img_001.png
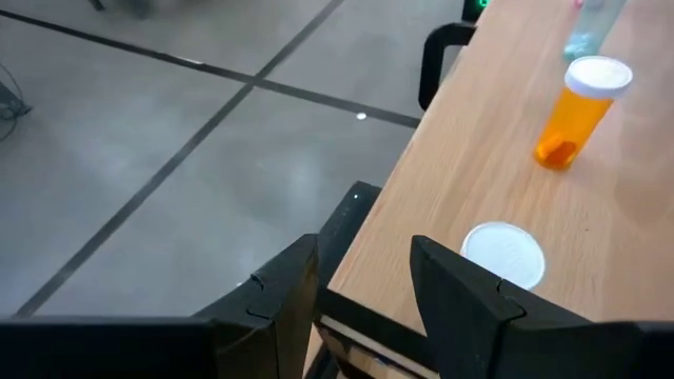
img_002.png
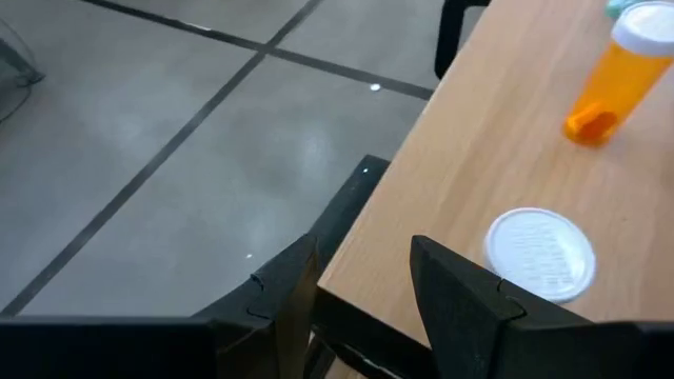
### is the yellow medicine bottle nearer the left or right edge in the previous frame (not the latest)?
right

